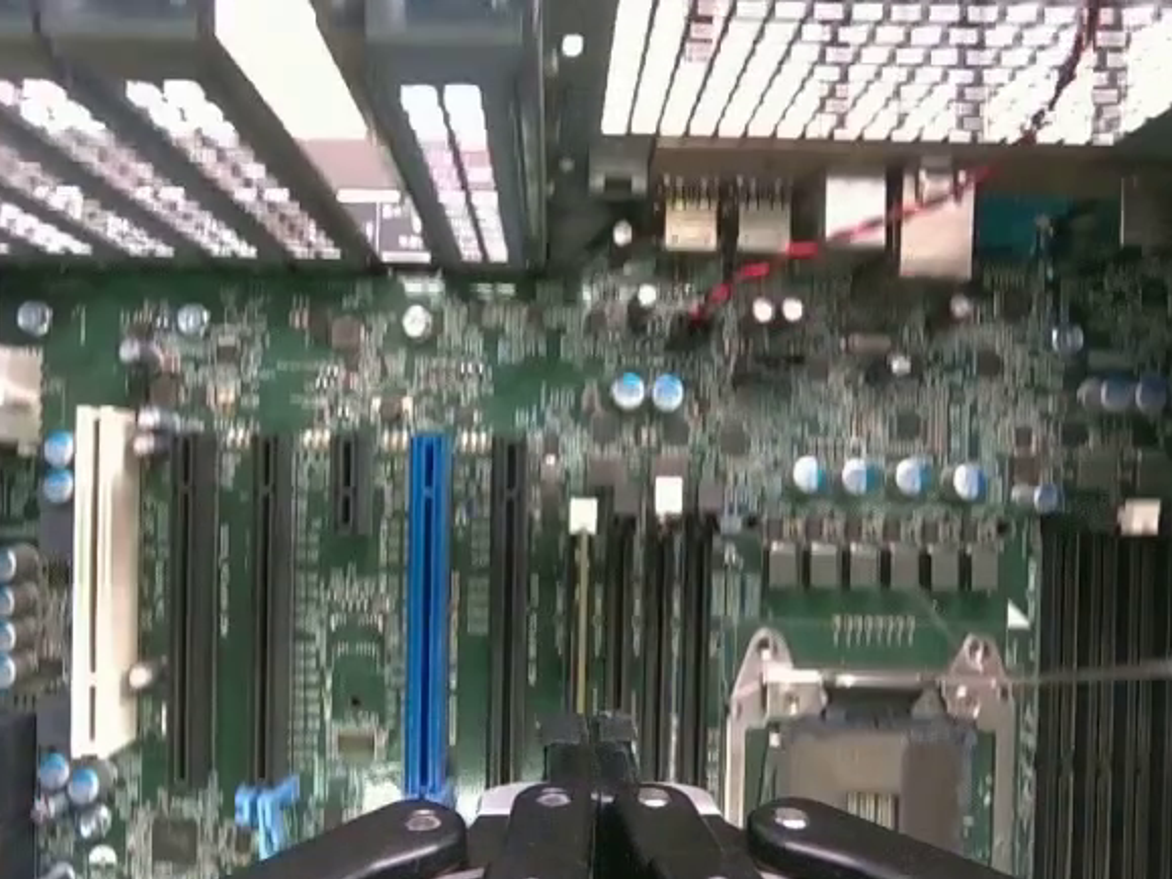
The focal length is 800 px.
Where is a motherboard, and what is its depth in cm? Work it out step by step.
Position in the image: (359, 527)
Edges: (40, 607), (1040, 584)
Apparent size = sqrt((1040 - 40)^2 + (607 - 584)^2) = 1000 px
True size ≈ 26.5 cm
Distance from the camera = focal length * true size / apparent size = 800 * 26.5 / 1000 = 21.2 cm
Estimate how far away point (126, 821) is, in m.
0.21
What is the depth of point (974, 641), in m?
0.21
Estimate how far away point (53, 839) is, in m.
0.21
